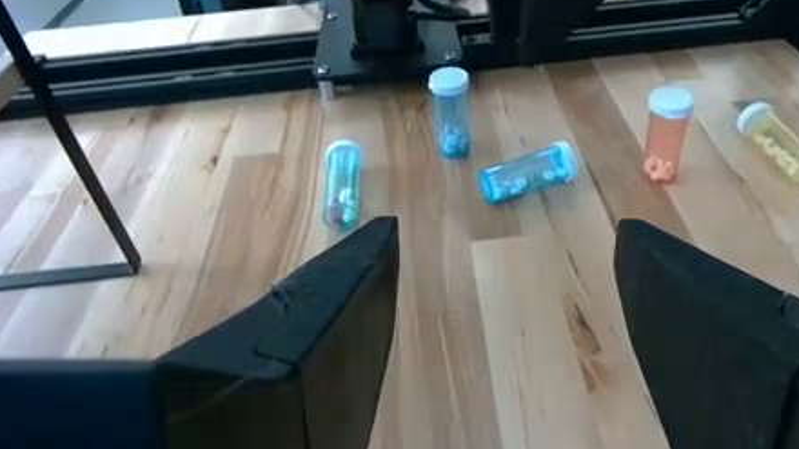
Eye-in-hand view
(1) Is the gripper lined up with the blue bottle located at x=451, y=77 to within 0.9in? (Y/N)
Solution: N
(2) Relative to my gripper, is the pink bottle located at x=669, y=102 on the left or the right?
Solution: Right!
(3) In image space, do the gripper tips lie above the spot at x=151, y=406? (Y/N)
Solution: Y.
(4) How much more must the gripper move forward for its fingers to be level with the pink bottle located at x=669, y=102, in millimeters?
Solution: Approximately 246mm.
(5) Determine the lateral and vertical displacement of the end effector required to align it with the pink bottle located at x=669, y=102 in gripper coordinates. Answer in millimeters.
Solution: Move 112mm to the right and 42mm down.
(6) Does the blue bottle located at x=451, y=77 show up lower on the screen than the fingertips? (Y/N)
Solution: N.
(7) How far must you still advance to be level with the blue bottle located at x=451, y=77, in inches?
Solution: It's 11.4in.
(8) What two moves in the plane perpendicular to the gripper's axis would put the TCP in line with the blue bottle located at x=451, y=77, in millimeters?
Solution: It's 21mm to the left and 37mm down in the gripper's frame.
